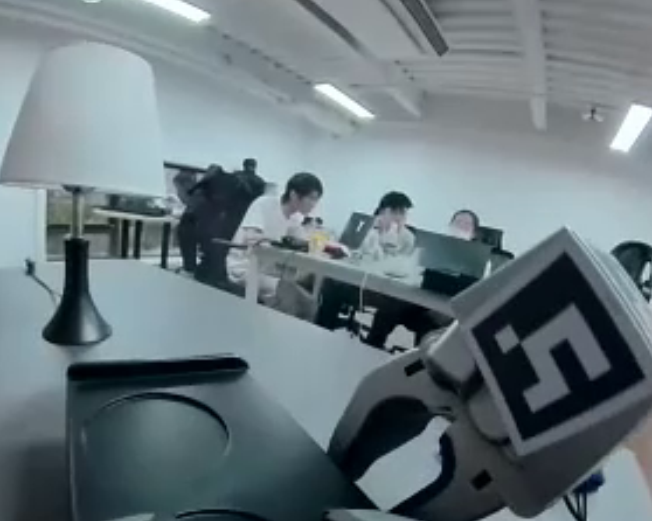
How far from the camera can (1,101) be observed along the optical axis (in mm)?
2201

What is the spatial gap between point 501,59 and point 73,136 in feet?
13.275

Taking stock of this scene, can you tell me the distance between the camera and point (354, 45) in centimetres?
330.8

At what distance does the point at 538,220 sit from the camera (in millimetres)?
4068

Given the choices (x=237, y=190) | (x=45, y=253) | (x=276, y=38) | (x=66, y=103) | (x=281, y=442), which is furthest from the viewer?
(x=276, y=38)

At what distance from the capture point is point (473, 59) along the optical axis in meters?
3.459

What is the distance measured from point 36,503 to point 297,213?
2065mm

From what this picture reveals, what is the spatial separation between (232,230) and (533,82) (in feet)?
11.253

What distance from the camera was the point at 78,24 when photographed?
2.309 metres

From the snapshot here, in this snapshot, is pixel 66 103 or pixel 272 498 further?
pixel 66 103

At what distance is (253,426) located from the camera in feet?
0.632

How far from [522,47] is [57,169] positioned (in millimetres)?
3920

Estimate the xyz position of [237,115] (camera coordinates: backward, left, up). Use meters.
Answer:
(-4.127, 1.005, 1.780)

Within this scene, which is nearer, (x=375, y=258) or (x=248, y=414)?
(x=248, y=414)

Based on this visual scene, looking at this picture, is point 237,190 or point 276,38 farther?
point 276,38

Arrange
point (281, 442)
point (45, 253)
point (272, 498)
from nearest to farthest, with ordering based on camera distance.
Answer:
1. point (272, 498)
2. point (281, 442)
3. point (45, 253)

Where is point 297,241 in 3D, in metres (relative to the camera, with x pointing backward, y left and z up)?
(-1.877, 0.144, 0.101)

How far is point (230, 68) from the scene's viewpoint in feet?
11.676

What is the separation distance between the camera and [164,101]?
3373 mm

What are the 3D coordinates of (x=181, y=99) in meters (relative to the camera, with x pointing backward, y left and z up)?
(-3.519, 1.471, 1.797)

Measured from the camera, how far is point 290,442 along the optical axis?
0.613ft

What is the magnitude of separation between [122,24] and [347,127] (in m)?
3.175

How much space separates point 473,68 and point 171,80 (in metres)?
3.140
